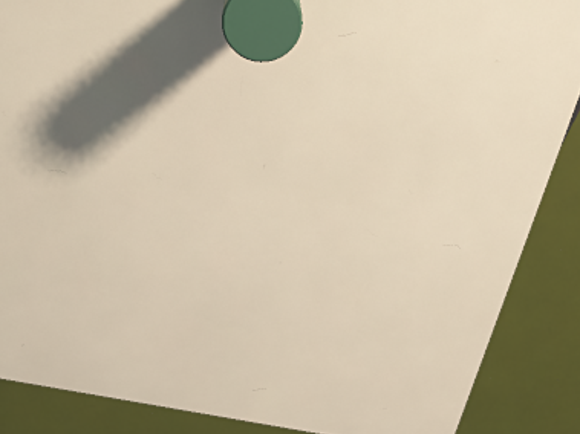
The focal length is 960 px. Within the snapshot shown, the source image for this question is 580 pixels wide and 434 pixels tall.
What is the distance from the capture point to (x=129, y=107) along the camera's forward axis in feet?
1.477

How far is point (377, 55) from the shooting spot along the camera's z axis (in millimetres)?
443

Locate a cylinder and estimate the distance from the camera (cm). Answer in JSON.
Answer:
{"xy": [262, 3], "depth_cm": 34.6}

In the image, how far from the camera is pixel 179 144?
458mm

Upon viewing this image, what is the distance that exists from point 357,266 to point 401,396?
3.32 inches

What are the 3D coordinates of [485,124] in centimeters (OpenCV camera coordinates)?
(9.2, -4.3, 45.8)

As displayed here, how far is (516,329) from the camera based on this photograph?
1.462m

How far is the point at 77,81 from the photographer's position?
0.444 m

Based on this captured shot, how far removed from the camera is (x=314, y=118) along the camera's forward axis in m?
0.455

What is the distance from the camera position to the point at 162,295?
49.3cm

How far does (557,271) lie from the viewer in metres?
1.421

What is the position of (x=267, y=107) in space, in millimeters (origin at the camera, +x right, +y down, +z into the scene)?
(-11, -51, 452)
